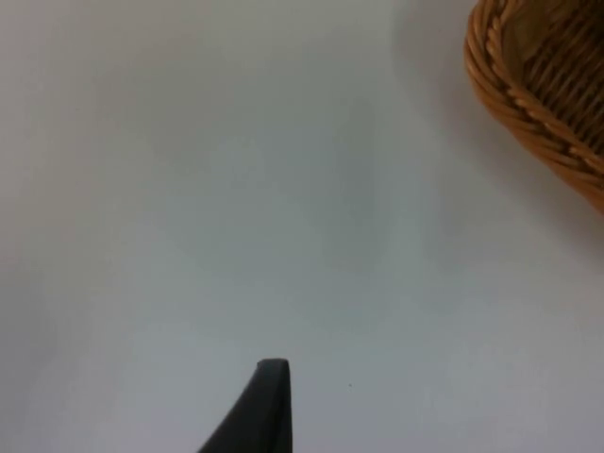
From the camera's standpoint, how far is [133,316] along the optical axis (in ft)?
0.967

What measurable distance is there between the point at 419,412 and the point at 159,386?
22.9cm

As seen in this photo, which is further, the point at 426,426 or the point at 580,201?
the point at 580,201

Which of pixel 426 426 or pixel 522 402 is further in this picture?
pixel 522 402

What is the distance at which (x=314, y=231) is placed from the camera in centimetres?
29.4

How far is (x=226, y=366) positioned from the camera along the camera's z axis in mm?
295

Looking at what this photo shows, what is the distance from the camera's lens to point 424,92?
29.4 cm

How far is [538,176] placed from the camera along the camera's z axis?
0.963 ft

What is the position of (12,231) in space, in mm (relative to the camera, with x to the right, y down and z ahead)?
(-148, -3, 295)

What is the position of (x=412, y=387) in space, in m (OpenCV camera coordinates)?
(0.018, 0.026, 0.100)

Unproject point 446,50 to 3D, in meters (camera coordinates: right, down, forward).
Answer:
(0.071, -0.094, 0.294)

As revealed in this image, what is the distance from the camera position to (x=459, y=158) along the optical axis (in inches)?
11.56

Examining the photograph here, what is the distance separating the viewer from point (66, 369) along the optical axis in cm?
29.5

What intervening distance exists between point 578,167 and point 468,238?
7.3 cm

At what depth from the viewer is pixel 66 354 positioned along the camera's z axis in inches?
11.61

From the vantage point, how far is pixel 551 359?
0.294 meters

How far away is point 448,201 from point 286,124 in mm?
91

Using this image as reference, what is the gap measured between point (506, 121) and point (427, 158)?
0.063 meters

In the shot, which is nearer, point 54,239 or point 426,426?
point 426,426

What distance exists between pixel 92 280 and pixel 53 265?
0.82 inches

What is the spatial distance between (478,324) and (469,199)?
6.3cm
